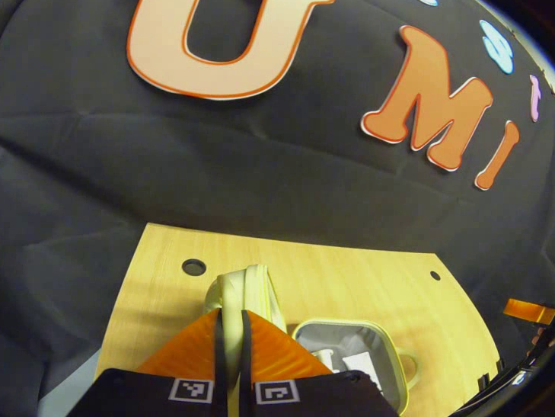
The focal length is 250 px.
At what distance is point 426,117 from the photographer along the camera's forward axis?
443mm

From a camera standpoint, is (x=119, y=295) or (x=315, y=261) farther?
(x=315, y=261)

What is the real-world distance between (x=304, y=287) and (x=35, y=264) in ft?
2.360

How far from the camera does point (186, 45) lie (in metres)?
0.286

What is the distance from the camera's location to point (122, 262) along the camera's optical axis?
1.891ft

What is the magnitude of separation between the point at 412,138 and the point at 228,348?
57.4 centimetres

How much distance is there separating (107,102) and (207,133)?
0.203m

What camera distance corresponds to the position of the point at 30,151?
31.6 centimetres

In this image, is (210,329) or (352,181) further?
(352,181)

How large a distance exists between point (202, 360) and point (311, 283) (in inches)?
21.44

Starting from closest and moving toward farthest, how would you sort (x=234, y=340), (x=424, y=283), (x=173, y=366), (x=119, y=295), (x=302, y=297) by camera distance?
(x=173, y=366)
(x=234, y=340)
(x=119, y=295)
(x=302, y=297)
(x=424, y=283)

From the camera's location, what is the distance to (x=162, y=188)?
19.10 inches

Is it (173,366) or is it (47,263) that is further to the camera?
(47,263)

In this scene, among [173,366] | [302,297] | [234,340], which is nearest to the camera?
[173,366]

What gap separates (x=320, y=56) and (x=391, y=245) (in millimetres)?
708

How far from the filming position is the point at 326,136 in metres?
0.460

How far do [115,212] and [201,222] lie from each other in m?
0.225

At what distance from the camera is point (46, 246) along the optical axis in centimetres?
40.8

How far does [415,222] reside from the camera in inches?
28.19

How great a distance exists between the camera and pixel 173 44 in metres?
0.279

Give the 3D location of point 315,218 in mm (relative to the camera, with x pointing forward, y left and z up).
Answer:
(638, -102, -29)

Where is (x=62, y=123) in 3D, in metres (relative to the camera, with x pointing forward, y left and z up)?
(0.311, 0.412, 0.200)

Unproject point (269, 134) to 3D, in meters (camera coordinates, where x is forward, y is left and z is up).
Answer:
(0.439, 0.012, 0.157)
